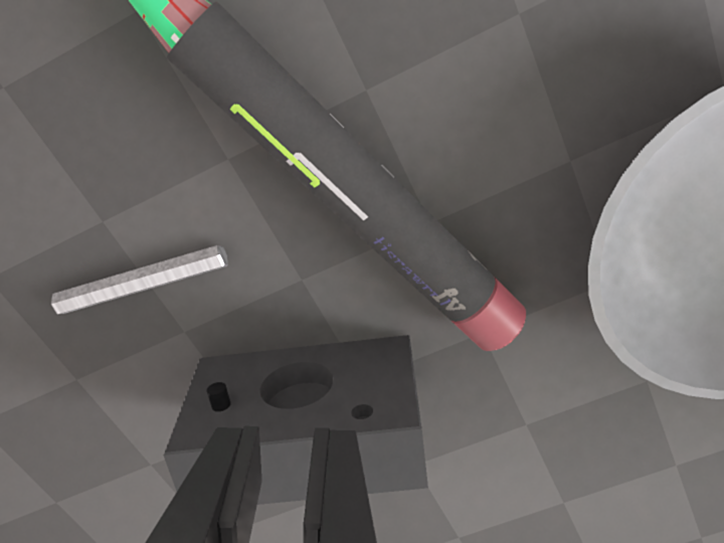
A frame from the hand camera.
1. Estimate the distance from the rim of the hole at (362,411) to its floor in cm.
0.4 centimetres.
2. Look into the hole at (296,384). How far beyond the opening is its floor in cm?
0.8 centimetres.
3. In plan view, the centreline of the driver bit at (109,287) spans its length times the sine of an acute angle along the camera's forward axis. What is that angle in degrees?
17°.
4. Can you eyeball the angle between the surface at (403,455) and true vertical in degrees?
90°.
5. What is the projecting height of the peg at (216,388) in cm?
0.6 centimetres.
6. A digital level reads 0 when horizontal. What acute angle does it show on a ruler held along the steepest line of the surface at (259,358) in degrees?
90°.
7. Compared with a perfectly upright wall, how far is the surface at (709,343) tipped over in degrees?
43°.
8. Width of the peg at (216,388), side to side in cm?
0.5 centimetres.
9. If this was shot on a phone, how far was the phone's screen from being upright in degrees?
62°.
